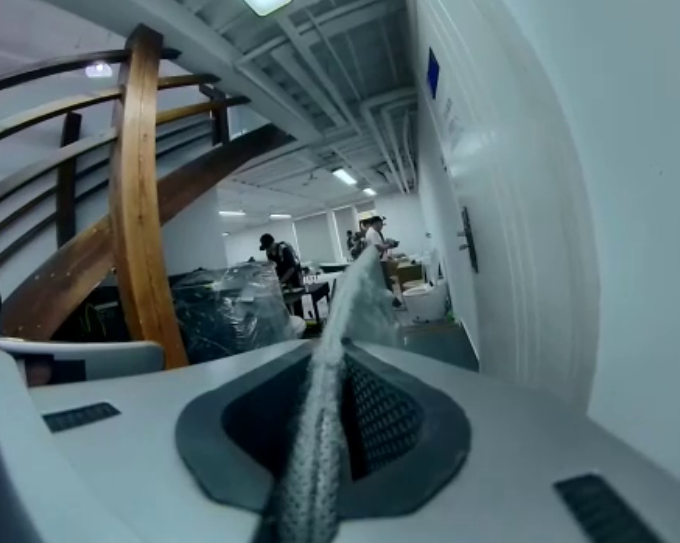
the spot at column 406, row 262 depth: 417.8 cm
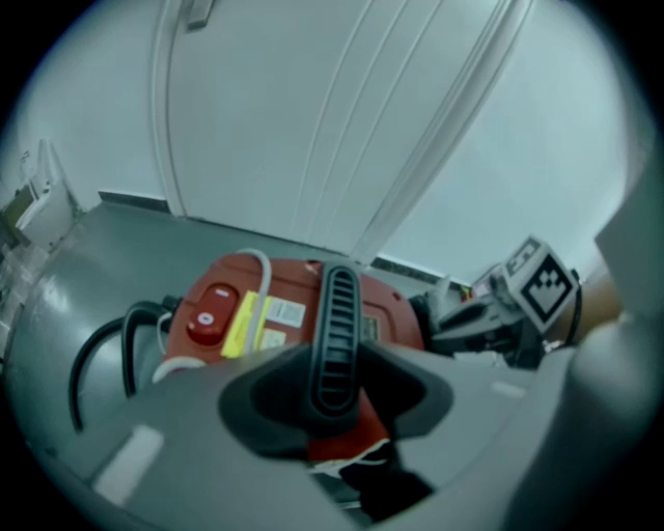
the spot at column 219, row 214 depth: 60.3 cm
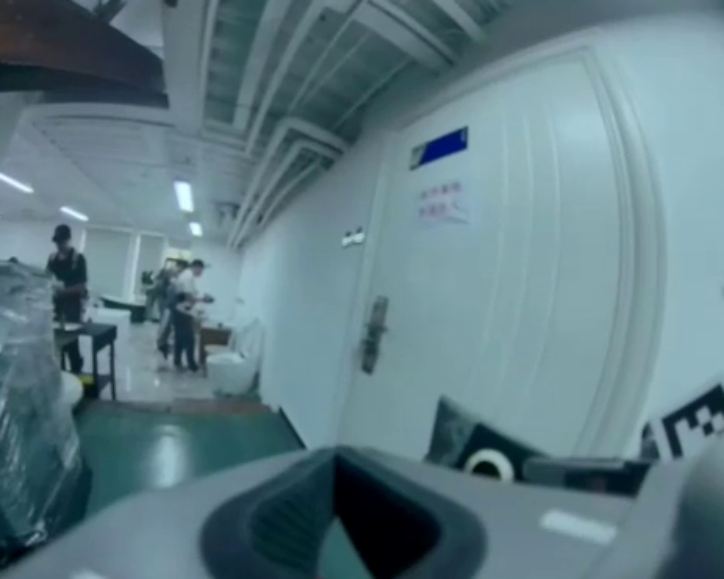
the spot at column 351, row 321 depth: 116.1 cm
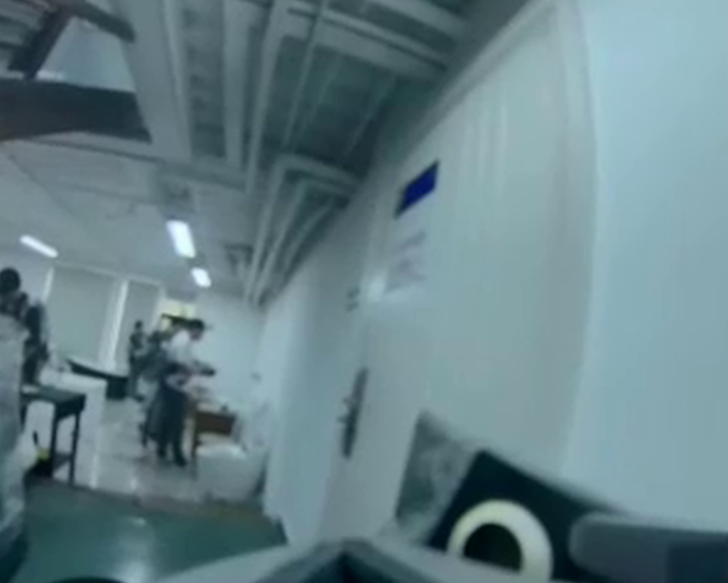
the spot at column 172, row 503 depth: 219.4 cm
